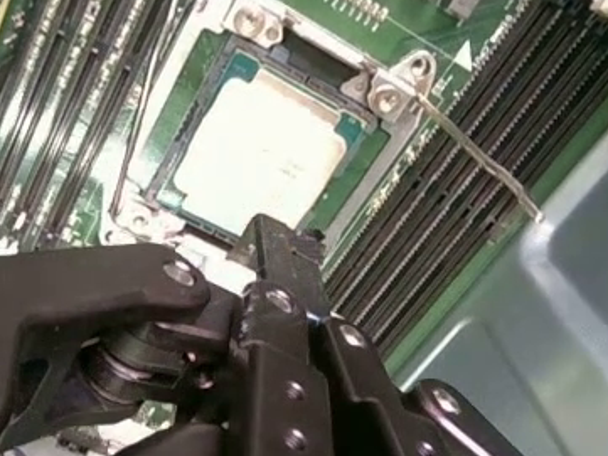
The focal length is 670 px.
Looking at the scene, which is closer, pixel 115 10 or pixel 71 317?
pixel 71 317

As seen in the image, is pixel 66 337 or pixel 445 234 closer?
pixel 66 337

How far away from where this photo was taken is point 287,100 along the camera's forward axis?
199 millimetres

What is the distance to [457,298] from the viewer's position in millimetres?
243

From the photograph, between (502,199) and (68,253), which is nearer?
(68,253)

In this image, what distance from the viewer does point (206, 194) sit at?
20.7 cm

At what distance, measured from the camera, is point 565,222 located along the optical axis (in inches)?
8.91

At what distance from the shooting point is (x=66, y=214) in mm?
210

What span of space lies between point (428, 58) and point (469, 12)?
1.6 cm

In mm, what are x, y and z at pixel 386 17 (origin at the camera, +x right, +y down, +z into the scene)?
(23, -59, 198)

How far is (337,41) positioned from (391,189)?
0.052 metres

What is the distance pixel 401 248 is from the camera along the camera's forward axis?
0.752 ft

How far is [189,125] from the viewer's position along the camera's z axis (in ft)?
0.664

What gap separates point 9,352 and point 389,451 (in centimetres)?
5.3

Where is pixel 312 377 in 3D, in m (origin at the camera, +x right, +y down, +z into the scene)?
(0.001, 0.023, 0.100)

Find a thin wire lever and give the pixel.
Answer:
[479,159]

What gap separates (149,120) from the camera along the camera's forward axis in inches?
7.91
